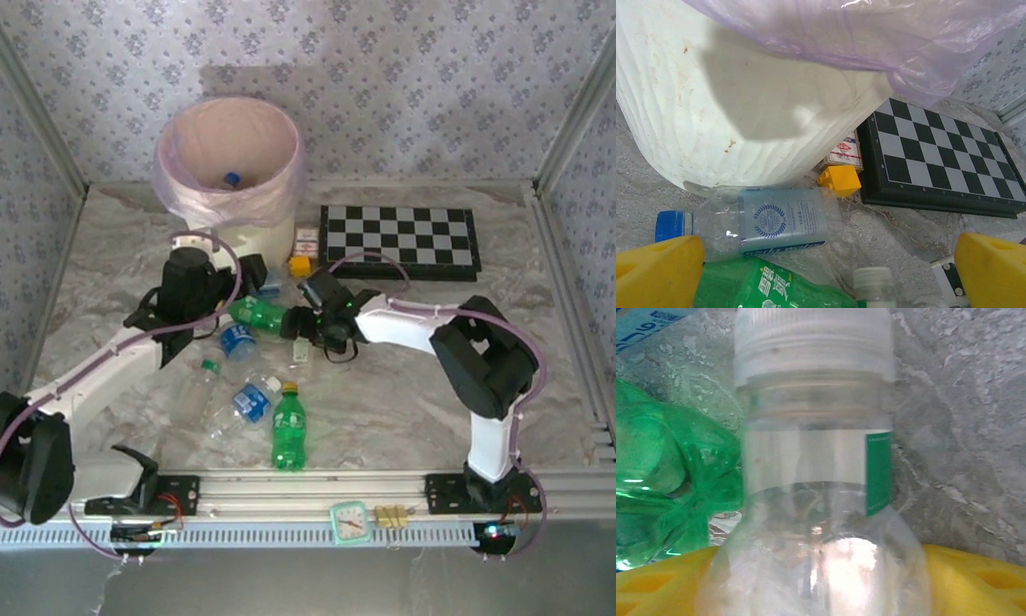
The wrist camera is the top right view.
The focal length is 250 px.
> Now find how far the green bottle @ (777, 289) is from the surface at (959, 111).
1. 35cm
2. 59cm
2
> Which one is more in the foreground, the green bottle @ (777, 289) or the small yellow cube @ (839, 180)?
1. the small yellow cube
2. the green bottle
2
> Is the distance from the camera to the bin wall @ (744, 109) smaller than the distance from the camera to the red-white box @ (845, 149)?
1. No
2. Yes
2
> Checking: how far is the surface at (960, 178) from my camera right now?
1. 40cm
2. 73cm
1
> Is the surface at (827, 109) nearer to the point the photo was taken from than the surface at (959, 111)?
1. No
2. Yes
2
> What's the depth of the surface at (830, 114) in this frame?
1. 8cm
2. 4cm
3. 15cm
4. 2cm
3
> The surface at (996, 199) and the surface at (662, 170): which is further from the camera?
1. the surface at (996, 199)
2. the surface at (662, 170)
1
